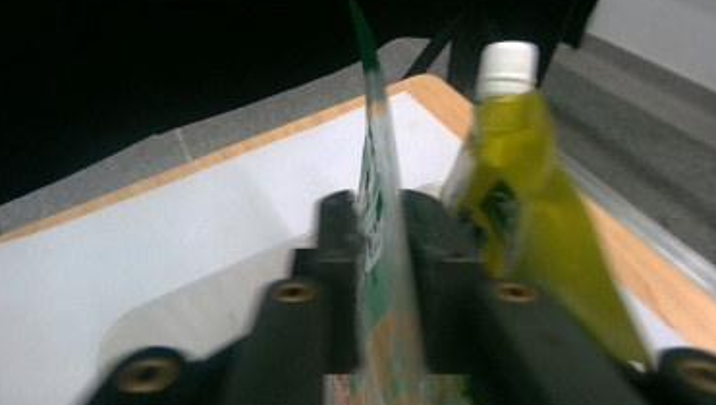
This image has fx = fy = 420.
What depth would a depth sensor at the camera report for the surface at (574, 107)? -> 1.5 m
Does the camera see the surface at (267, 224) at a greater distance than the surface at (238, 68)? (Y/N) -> N
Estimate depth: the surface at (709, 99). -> 1.4 m
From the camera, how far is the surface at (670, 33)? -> 1.4 m
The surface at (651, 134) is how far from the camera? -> 1.4 m
